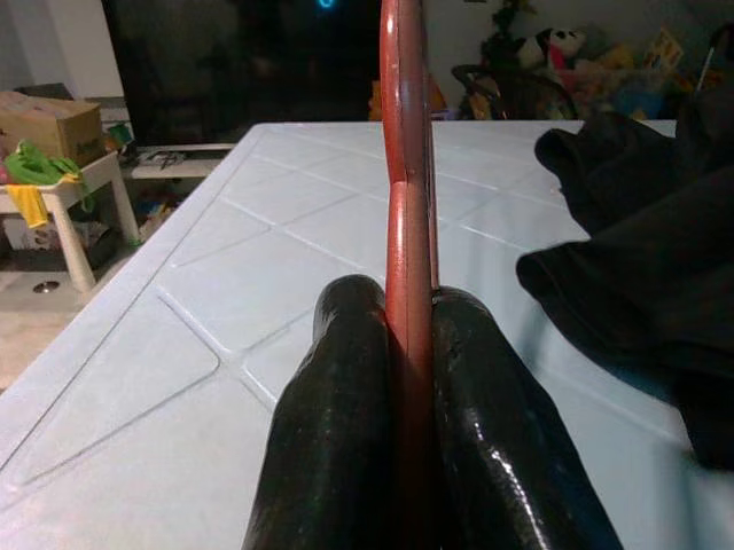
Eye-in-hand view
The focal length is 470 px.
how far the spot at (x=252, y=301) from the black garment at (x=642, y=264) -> 21.9 cm
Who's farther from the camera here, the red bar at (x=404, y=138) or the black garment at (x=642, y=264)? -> the black garment
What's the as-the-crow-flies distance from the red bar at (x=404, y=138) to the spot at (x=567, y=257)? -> 20.9 cm
